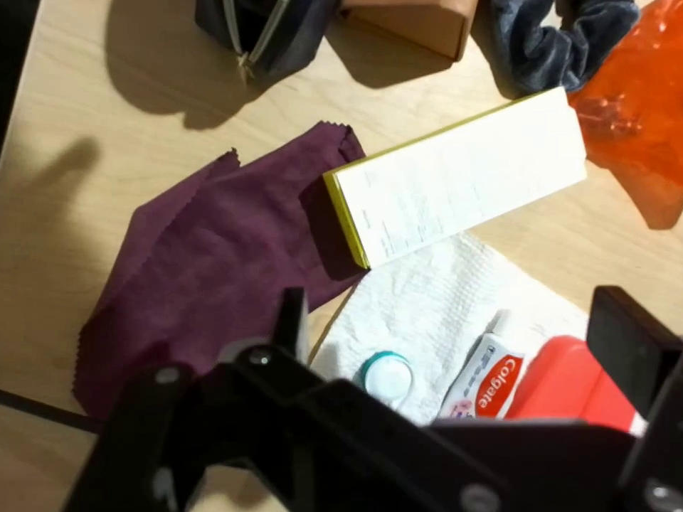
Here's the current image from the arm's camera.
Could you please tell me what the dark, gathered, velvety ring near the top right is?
A hair scrunchie

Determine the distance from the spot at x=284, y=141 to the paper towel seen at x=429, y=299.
122 millimetres

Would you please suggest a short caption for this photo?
Robot gripper above assorted household items

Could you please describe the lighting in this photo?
Bright, with strong, distinct shadows

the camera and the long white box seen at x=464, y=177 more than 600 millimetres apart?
no

